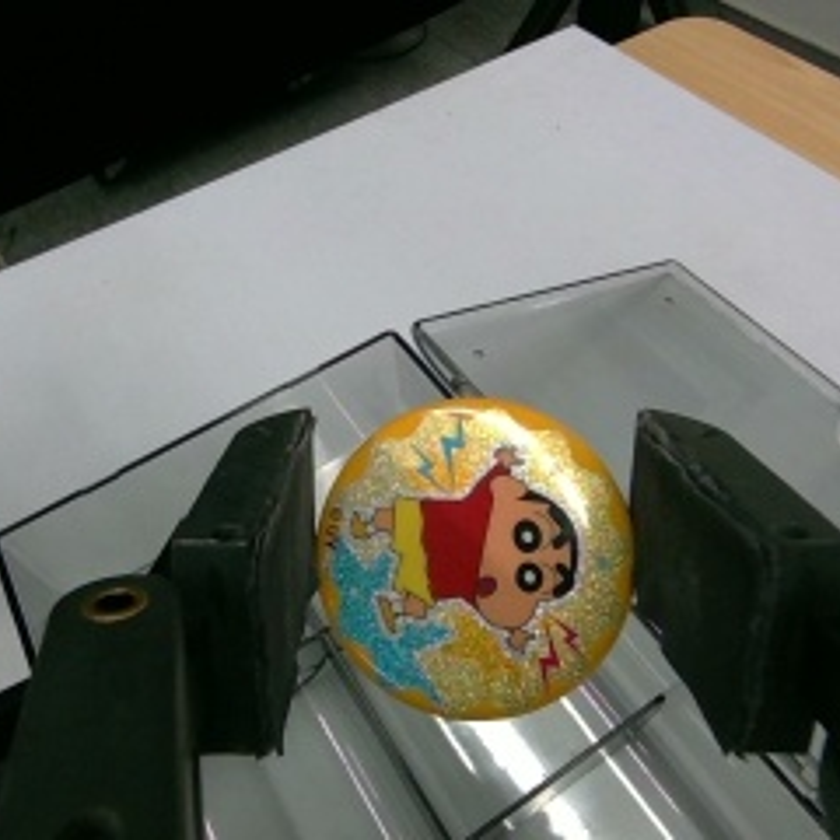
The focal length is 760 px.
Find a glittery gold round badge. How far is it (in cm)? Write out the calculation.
Position in the image: (474, 533)
Edges: (476, 400), (476, 719)
Span in pixels = 719 - 400 = 319 px
Physical span ≈ 3.6 cm
Depth = focal length × physical span / span in pixels = 760 × 3.6 / 319 = 8.6 cm
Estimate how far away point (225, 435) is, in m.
0.212
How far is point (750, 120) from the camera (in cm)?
37.5
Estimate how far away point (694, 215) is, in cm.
30.8
